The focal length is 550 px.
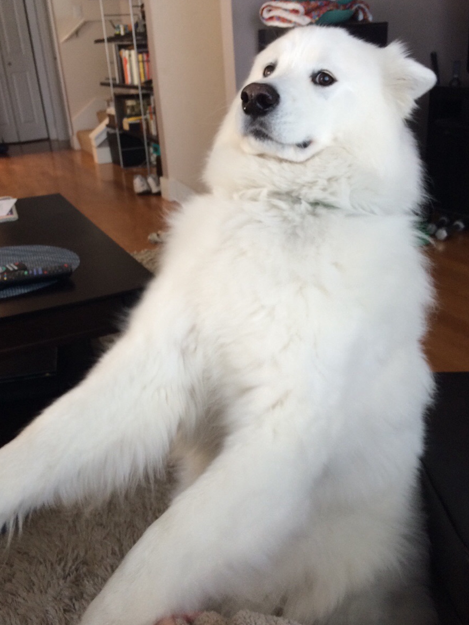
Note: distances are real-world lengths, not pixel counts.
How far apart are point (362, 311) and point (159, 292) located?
367 millimetres

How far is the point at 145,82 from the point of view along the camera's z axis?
4837mm

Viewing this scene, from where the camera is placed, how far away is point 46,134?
8075 mm

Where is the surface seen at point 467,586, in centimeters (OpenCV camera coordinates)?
(34, 41, 82)

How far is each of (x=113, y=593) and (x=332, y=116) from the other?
0.89 m

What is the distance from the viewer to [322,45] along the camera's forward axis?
109 cm

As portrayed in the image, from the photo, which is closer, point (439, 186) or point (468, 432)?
point (468, 432)

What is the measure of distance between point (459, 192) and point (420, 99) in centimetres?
82

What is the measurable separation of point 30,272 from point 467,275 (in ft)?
7.11

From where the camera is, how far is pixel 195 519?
80 cm

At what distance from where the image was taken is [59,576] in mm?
1243

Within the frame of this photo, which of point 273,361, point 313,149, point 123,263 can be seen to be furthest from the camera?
point 123,263

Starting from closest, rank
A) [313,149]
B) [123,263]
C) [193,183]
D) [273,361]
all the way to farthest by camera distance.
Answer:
[273,361], [313,149], [123,263], [193,183]

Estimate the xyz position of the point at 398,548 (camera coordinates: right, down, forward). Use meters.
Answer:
(0.29, 0.42, 0.98)

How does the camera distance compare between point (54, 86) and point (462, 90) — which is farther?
point (54, 86)

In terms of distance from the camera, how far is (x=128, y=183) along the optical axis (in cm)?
512

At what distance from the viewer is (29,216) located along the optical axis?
2070mm

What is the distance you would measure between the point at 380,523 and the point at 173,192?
370 centimetres

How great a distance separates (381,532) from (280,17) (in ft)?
8.72

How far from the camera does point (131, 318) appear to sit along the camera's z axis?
3.58 feet

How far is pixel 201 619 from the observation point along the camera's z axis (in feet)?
2.65

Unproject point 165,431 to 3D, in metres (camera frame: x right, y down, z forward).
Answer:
(-0.13, 0.22, 1.03)

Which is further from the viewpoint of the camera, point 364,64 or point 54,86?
point 54,86
